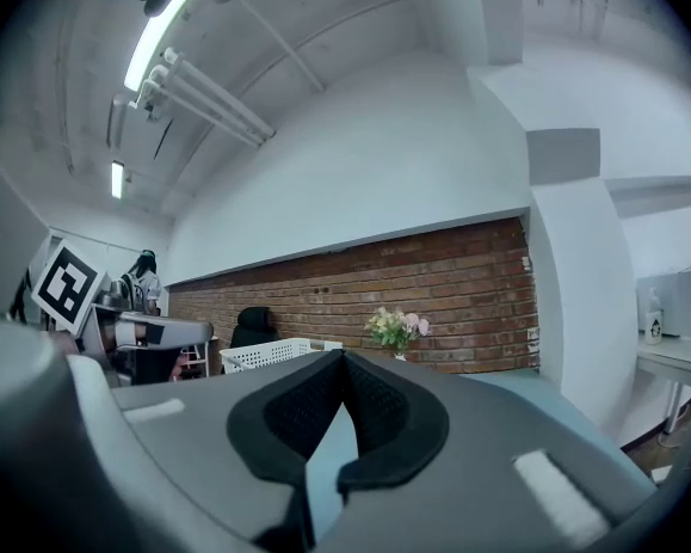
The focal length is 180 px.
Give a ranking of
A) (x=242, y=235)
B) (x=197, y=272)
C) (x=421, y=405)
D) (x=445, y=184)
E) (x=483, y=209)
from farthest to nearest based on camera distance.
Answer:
1. (x=197, y=272)
2. (x=242, y=235)
3. (x=445, y=184)
4. (x=483, y=209)
5. (x=421, y=405)

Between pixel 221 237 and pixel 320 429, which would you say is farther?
pixel 221 237

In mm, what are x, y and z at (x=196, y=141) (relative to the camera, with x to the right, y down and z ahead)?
(-2013, -1767, 1606)

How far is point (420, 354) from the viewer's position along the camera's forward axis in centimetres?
78.1

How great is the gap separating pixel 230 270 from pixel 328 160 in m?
1.271

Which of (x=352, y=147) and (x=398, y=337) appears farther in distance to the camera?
(x=352, y=147)

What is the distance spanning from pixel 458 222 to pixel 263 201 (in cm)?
137.5

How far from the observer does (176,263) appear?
8.410 feet

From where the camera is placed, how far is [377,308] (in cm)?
90.9

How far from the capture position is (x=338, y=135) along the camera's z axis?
40.31 inches

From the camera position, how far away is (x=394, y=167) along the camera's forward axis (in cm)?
80.2

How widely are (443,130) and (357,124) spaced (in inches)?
22.25

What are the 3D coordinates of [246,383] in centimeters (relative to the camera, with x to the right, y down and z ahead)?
(-4.1, 4.6, 6.5)

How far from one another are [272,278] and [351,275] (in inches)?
26.16

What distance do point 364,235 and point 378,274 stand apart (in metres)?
0.218

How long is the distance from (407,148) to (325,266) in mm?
813

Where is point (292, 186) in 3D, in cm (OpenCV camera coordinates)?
(-37.2, -62.9, 115.5)

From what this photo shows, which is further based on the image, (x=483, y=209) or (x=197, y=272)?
(x=197, y=272)

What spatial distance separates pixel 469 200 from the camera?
0.626m

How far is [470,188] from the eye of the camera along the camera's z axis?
0.625 meters

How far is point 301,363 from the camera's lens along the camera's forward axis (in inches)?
3.60

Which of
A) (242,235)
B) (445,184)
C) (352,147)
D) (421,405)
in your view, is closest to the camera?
(421,405)

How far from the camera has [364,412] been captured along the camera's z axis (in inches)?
3.36
